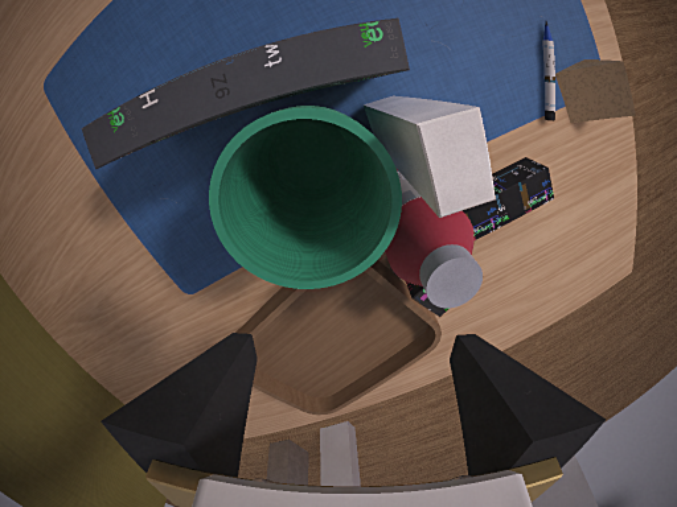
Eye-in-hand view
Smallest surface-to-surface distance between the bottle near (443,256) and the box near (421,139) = 1.8 centimetres
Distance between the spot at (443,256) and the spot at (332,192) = 11.7 centimetres
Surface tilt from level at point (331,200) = 81 degrees
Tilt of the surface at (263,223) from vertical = 3 degrees
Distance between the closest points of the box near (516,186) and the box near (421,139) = 6.2 centimetres
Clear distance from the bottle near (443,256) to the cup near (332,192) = 1.1 centimetres
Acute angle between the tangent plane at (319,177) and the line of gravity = 90 degrees
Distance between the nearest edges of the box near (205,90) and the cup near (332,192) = 0.6 centimetres
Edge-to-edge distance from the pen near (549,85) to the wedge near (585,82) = 0.6 centimetres
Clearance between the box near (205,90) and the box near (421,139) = 1.7 centimetres
